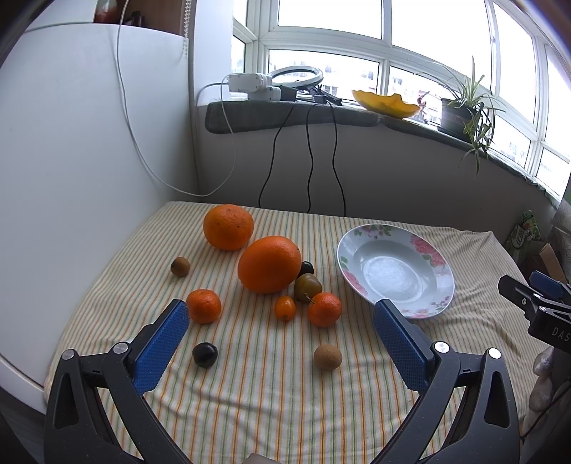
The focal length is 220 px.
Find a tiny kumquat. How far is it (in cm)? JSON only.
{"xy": [285, 308], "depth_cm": 22.5}
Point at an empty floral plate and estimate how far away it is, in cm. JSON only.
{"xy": [441, 285], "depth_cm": 23.9}
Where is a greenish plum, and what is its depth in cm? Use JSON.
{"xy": [306, 283], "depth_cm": 24.5}
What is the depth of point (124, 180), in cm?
30.1
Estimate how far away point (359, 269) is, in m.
0.283
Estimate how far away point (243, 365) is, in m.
0.185
